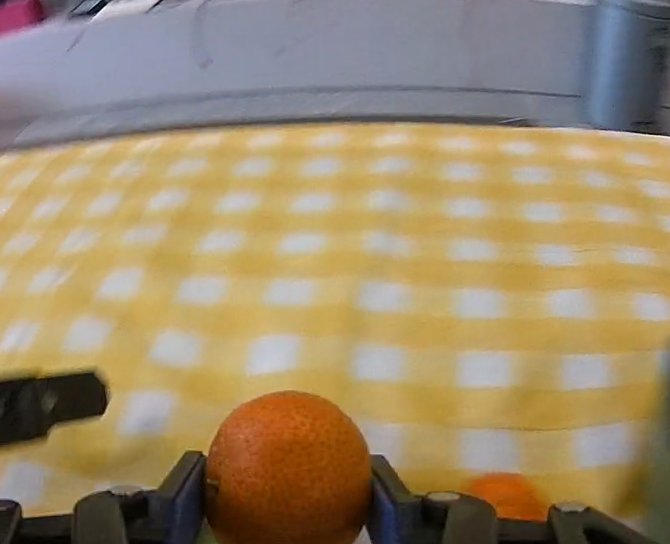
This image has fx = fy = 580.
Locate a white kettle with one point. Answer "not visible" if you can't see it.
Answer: not visible
Which is nearest the camera out of the surface at (x=564, y=153) and the yellow checked cloth @ (x=295, y=241)? Answer "not visible" if you can't see it.
Answer: The yellow checked cloth @ (x=295, y=241).
